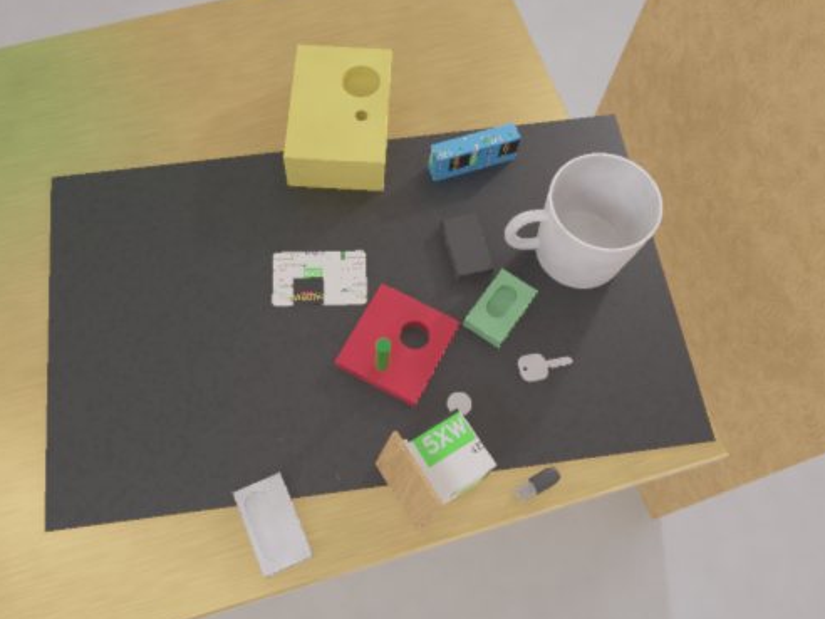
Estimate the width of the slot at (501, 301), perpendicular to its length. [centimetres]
Approx. 1.9 cm.
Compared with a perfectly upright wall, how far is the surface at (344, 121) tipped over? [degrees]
Approx. 90 degrees.
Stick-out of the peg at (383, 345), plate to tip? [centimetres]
Approx. 4.9 cm.
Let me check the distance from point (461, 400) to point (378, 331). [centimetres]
Approx. 9.5 cm.
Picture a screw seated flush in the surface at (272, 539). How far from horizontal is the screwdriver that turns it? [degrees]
Approx. 89 degrees.
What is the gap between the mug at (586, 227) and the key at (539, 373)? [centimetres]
Approx. 7.0 cm.
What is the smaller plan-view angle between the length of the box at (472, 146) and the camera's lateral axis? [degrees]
Approx. 19 degrees.
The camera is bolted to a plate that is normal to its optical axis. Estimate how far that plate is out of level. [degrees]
Approx. 23 degrees.
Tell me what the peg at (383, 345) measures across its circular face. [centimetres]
Approx. 1.2 cm.
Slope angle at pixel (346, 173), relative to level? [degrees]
Approx. 90 degrees.
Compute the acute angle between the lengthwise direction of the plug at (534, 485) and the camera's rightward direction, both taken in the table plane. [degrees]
Approx. 30 degrees.
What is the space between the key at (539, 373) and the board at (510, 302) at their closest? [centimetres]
Approx. 2.1 cm.
